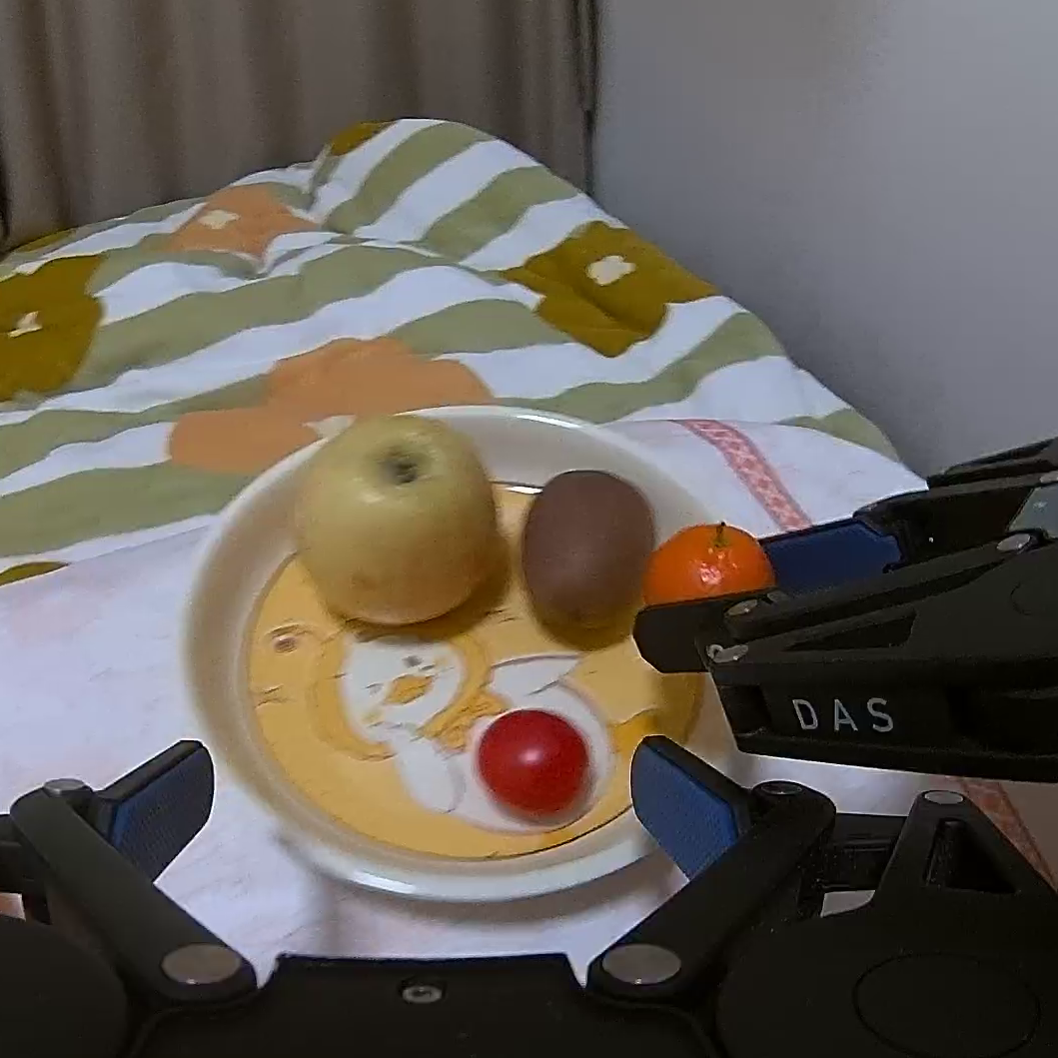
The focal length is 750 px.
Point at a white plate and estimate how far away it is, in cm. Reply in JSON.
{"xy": [525, 448], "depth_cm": 30.5}
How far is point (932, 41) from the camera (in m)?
0.473
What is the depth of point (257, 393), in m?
0.688
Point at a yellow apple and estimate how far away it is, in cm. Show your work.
Pixel: (397, 533)
Opposite edges: (377, 417), (412, 622)
Size in the image = √((412 − 377)² + (622 − 417)²) = 208 px
Actual size ≈ 7.0 cm
Depth = focal length × actual size ÷ size in the image = 750 × 7.0 ÷ 208 = 25.2 cm
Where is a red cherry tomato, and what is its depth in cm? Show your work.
Pixel: (530, 754)
Opposite edges: (478, 763), (588, 763)
Size in the image = 588 − 478 = 110 px
Actual size ≈ 3.3 cm
Depth = focal length × actual size ÷ size in the image = 750 × 3.3 ÷ 110 = 22.5 cm
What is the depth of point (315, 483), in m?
0.245
